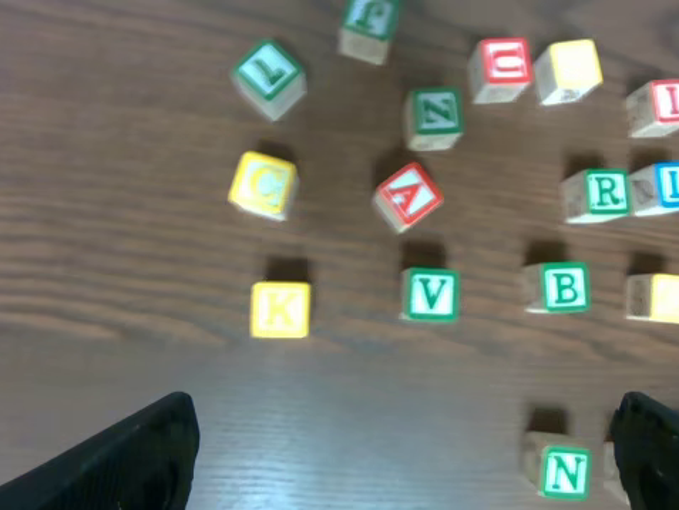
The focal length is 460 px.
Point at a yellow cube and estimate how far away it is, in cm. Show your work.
Position in the image: (264, 187)
Endpoints: (236, 176), (293, 195)
Size in pixels = sqrt((293 - 236)^2 + (195 - 176)^2) = 60 px
True size ≈ 3.3 cm
Distance = focal length * true size / size in pixels = 460 * 3.3 / 60 = 25.3 cm
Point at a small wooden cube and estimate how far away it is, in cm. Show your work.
Position in the image: (266, 76)
Endpoints: (246, 55), (294, 103)
Size in pixels = sqrt((294 - 246)^2 + (103 - 55)^2) = 68 px
True size ≈ 3.8 cm
Distance = focal length * true size / size in pixels = 460 * 3.8 / 68 = 25.7 cm
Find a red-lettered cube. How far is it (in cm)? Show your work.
Position in the image: (501, 76)
Endpoints: (498, 39), (503, 102)
Size in pixels = sqrt((503 - 498)^2 + (102 - 39)^2) = 63 px
True size ≈ 3.9 cm
Distance = focal length * true size / size in pixels = 460 * 3.9 / 63 = 28.5 cm
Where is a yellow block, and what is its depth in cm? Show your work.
Position in the image: (279, 312)
Endpoints: (251, 310), (309, 310)
Size in pixels = 309 - 251 = 58 px
True size ≈ 3.2 cm
Distance = focal length * true size / size in pixels = 460 * 3.2 / 58 = 25.4 cm
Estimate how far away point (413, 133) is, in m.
0.286
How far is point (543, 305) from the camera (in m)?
0.283
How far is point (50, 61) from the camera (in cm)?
28.0
